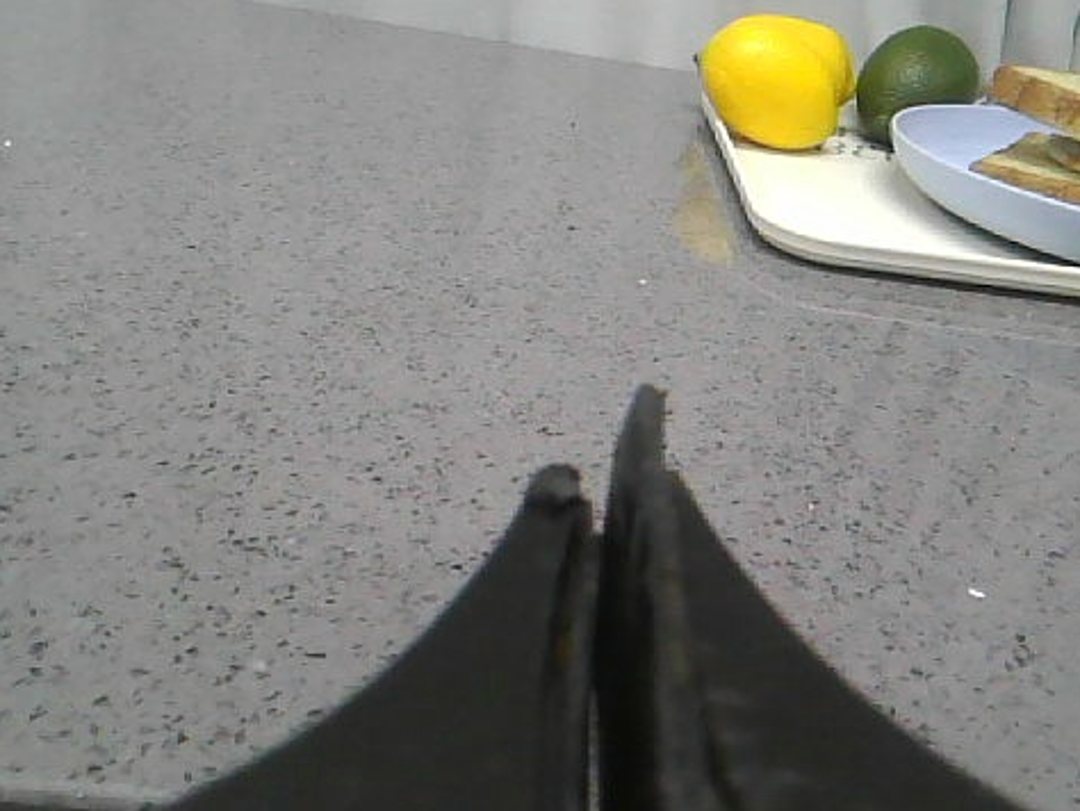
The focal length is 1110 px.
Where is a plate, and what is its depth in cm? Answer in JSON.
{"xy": [944, 128], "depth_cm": 61.9}
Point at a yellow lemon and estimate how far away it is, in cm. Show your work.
Location: (766, 76)
Opposite edges: (741, 18), (805, 146)
Size in pixels = sqrt((805 - 741)^2 + (146 - 18)^2) = 143 px
Real size ≈ 7.8 cm
Depth = focal length * real size / size in pixels = 1110 * 7.8 / 143 = 60.5 cm
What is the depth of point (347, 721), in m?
0.070
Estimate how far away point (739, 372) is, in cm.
35.6
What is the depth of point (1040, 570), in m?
0.282
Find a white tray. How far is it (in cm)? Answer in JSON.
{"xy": [837, 206], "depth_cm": 53.0}
